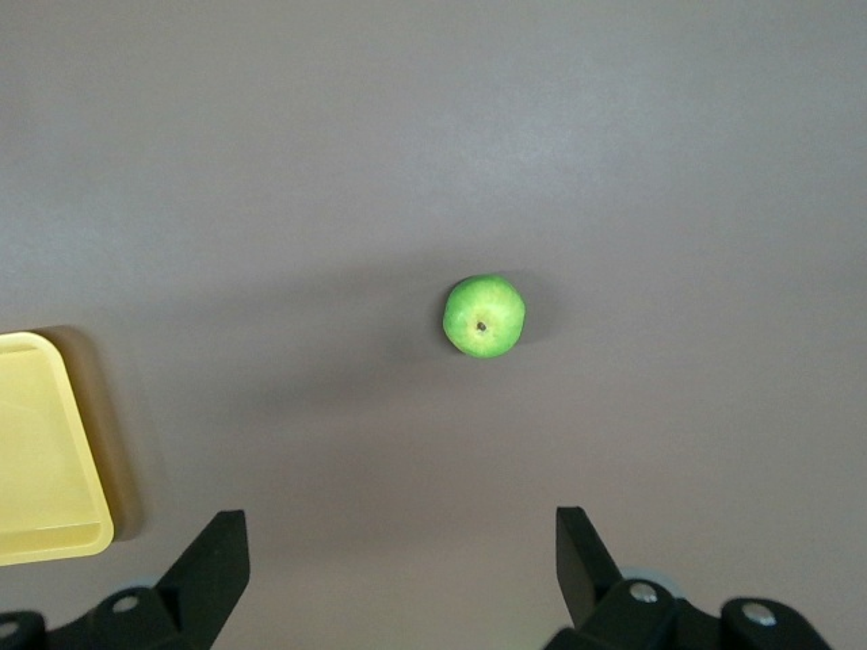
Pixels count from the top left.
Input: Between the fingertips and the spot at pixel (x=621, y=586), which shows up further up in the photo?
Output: In the photo, the fingertips appear further up.
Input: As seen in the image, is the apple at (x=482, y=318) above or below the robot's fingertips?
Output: In the image, the apple at (x=482, y=318) is above the robot's fingertips.
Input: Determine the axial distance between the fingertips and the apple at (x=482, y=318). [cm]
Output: I'd say 32 cm.
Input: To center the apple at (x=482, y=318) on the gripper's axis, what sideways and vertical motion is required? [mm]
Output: Go 56 mm to the right and 30 mm up.
